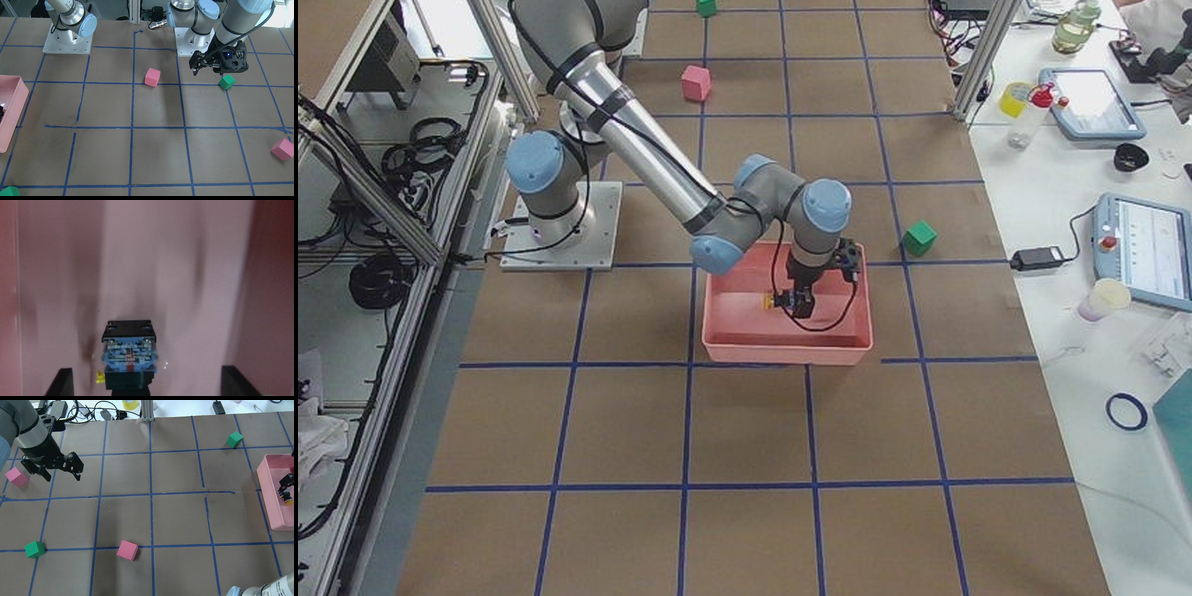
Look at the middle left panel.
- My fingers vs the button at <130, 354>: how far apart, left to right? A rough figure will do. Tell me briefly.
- Should be 1 cm left.
